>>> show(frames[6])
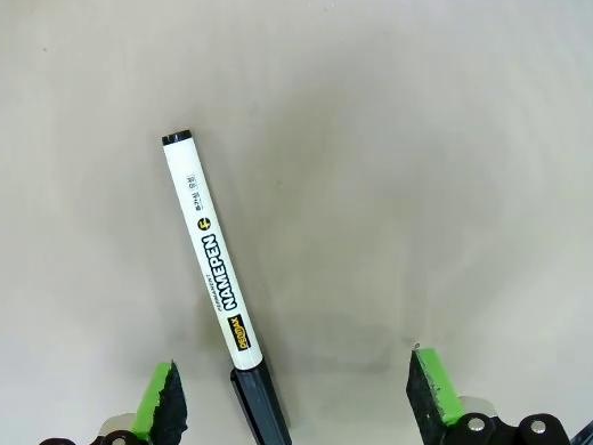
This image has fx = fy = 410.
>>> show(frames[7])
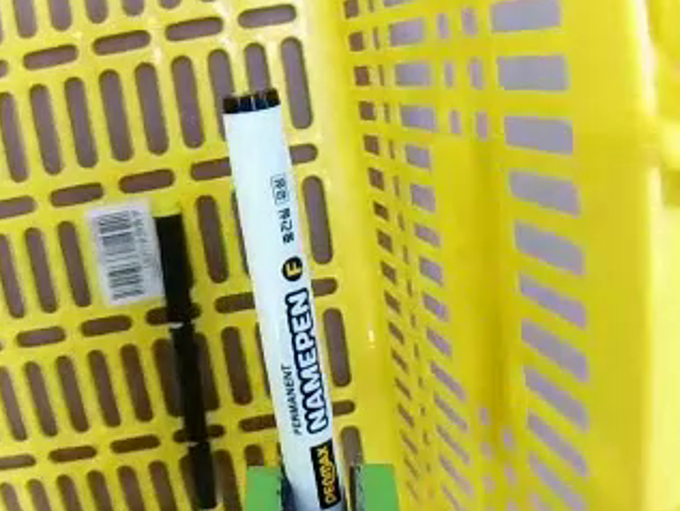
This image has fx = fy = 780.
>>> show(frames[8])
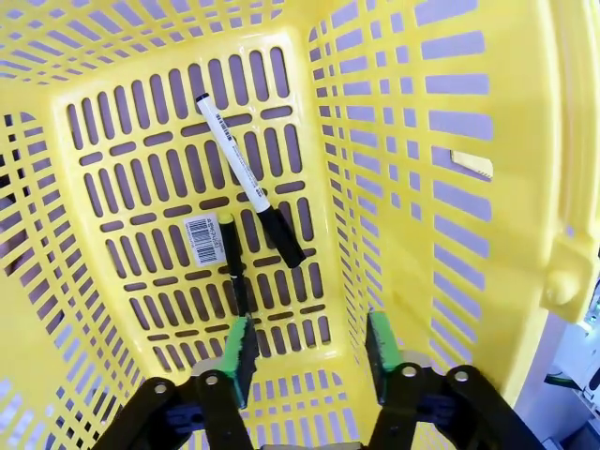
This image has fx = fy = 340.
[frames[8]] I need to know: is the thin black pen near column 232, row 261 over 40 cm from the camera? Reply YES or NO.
NO
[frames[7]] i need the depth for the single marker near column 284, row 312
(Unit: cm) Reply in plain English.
Roughly 13.1 cm from the viewpoint.
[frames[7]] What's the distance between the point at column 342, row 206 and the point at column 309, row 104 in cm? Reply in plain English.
Around 4.2 cm.
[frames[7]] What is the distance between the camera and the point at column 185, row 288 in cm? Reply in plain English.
29.1 cm.
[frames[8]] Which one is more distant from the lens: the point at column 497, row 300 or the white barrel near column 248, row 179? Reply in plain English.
That's the white barrel near column 248, row 179.
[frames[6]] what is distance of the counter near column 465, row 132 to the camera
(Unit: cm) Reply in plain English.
Its depth is about 12.8 cm.
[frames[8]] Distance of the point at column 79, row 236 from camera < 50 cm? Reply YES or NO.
YES
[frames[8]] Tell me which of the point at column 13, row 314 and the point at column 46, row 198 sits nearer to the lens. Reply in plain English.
The point at column 13, row 314 is closer.
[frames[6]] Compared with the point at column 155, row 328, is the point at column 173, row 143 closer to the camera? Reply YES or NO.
YES
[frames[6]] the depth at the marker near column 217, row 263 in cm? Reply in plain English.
It's 13.8 cm away.
